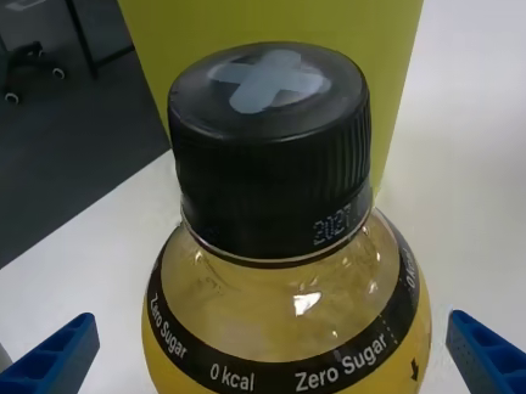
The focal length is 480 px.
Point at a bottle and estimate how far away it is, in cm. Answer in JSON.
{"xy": [295, 348], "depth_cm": 7.8}
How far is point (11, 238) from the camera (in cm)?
133.7
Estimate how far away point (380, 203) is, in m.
0.342
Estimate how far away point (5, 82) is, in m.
1.881
